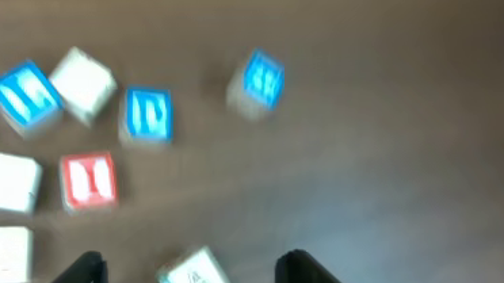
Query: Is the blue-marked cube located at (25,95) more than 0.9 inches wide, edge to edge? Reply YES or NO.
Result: YES
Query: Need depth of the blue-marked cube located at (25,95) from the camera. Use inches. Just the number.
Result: 10.7
